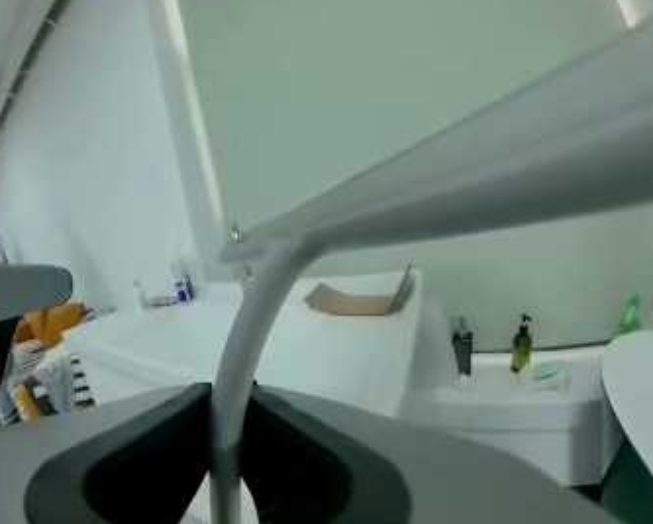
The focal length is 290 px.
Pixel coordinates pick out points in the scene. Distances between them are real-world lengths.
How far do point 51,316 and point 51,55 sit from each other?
6.048 feet

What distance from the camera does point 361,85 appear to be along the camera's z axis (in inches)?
34.35

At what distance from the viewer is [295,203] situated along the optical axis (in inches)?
41.92

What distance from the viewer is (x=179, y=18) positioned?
0.963m

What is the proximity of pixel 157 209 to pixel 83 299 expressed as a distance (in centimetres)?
111.5

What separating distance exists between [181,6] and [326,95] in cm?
86.9

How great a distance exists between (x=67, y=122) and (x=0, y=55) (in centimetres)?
133.5

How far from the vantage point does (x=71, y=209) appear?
1.328 meters

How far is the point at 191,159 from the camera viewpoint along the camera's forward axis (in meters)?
1.047

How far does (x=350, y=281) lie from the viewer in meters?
0.890

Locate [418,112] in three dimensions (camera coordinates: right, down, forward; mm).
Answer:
(294, -431, 851)

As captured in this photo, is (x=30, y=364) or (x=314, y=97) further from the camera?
(x=30, y=364)

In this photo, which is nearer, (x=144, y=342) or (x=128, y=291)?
(x=144, y=342)

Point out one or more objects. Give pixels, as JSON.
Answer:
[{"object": "thin white handle", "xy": [232, 393]}]

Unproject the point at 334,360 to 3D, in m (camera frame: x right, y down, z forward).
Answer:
(0.018, 0.175, 0.538)

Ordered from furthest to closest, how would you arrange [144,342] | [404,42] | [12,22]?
1. [12,22]
2. [404,42]
3. [144,342]

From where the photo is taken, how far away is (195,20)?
0.956 metres

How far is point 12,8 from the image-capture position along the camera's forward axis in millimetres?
806
